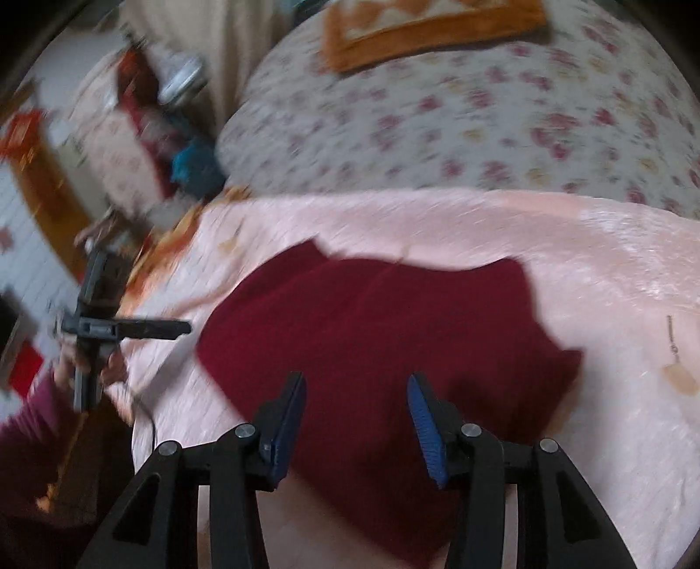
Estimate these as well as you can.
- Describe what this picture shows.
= A dark red cloth lies on a pale pink bed-like surface in front of a gripper's two jaws, with floral fabric behind it and a person's hand holding another gripper-like device at the left.
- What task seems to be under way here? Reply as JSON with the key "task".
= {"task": "handling or folding a dark red cloth"}
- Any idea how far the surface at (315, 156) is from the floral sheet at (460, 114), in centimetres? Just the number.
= 30.3
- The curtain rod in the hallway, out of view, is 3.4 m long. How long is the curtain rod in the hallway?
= 3.4 m
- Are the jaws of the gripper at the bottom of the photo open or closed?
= Open
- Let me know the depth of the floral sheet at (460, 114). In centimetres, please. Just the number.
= 27.5
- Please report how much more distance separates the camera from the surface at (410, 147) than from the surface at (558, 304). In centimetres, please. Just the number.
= 11.6
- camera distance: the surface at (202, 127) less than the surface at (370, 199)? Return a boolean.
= False
